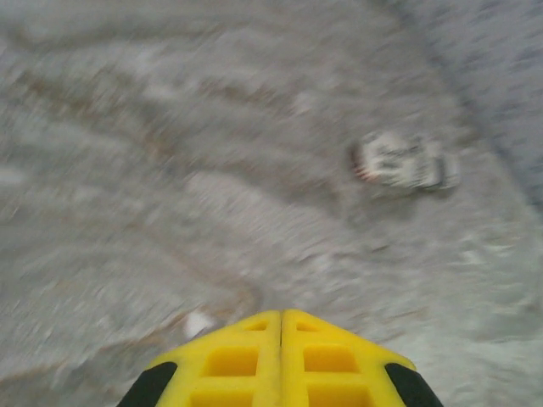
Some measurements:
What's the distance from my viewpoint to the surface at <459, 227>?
The depth at the surface at <459, 227> is 447 millimetres.
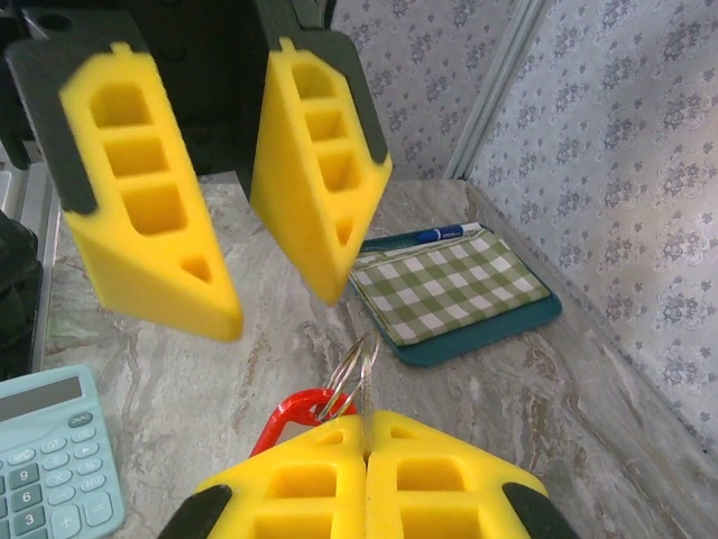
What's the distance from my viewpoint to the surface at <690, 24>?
The depth at the surface at <690, 24> is 551 millimetres.
